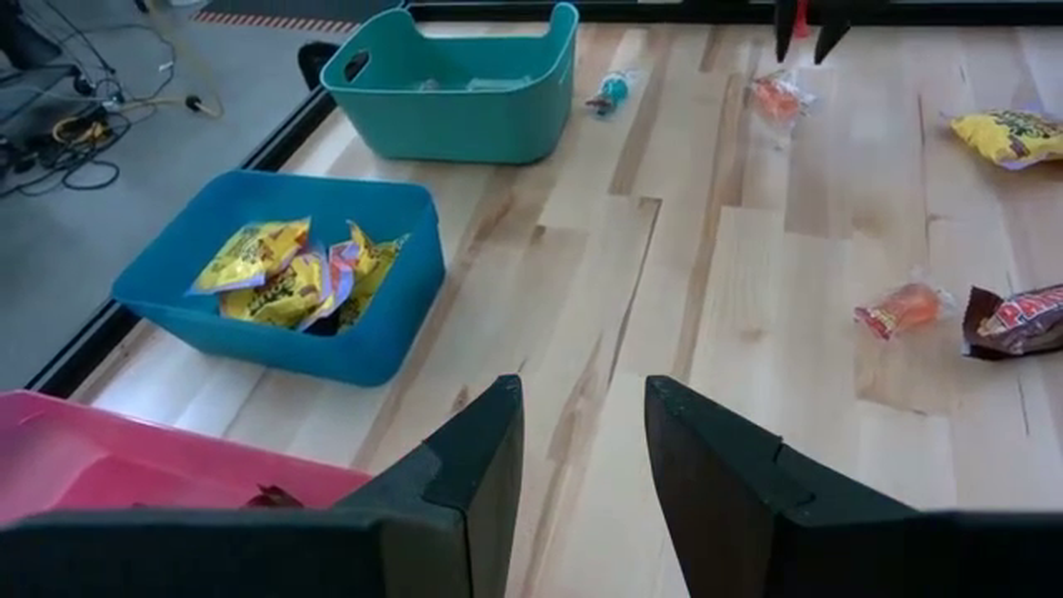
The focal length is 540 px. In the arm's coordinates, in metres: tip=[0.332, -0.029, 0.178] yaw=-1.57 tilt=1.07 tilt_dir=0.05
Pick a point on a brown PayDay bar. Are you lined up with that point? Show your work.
Brown PayDay bar: pixel (1014, 326)
Going straight down, the gripper lands: below the picture
Offset right in the picture ≈ 0.225 m
Offset up in the picture ≈ 0.116 m
Picture right, in the arm's axes = (cos(yaw), sin(yaw)) = (cos(-1.57), sin(-1.57)) = (0.001, -1.000)
Picture up, in the arm's axes = (-sin(yaw), cos(yaw)) = (1.000, 0.001)
Move = offset right · picture right + offset up · picture up = 0.225 · (0.001, -1.000) + 0.116 · (1.000, 0.001) = (0.116, -0.225) m
New position = tip + move = (0.332, -0.029) + (0.116, -0.225) = (0.448, -0.254) m
Distance to move = √(0.116² + (-0.225)²) = 0.253 m
Lined up (within 0.02 m)? 0.253 ≥ 0.02, so no
